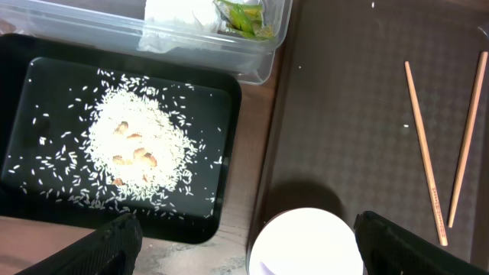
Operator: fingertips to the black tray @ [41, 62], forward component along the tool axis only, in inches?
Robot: 9.4 inches.
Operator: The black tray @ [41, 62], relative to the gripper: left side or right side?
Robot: Left.
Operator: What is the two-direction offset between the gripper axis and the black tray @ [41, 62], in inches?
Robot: Left 9.9 inches, up 0.9 inches.
